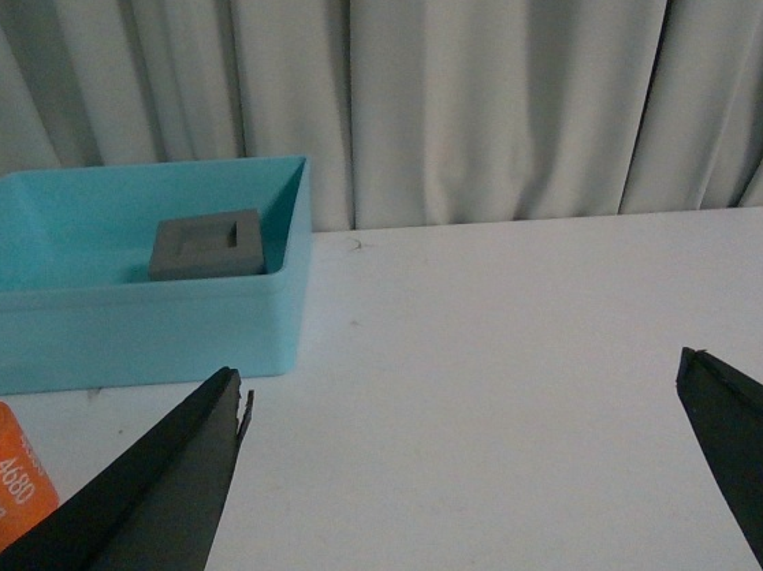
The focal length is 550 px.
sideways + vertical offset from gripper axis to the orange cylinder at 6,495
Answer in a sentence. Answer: The alignment correction needed for the orange cylinder at 6,495 in the gripper's own frame is 22.7 cm left and 20.2 cm down.
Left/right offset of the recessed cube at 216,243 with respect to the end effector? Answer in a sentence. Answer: The TCP must translate sideways to align with the recessed cube at 216,243, by 16.2 cm left.
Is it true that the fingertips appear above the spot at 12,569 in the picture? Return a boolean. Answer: True.
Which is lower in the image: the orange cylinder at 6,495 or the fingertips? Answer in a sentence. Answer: In the image, the orange cylinder at 6,495 appears lower than the fingertips.
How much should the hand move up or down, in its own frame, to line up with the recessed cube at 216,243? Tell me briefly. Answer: Move the gripper 16.0 cm down.
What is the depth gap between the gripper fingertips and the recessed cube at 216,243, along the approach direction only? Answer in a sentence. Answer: The along-axis distance from the fingertips to the recessed cube at 216,243 works out to 33.2 cm.
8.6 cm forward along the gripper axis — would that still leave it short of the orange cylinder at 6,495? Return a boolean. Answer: true
